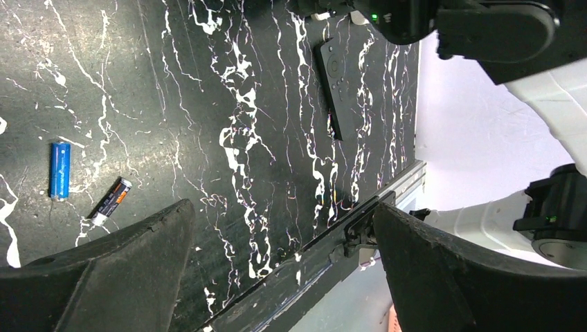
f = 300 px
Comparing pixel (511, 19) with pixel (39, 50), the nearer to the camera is pixel (511, 19).
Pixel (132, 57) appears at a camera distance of 24.0 centimetres.
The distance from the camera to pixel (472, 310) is 7.0 centimetres.
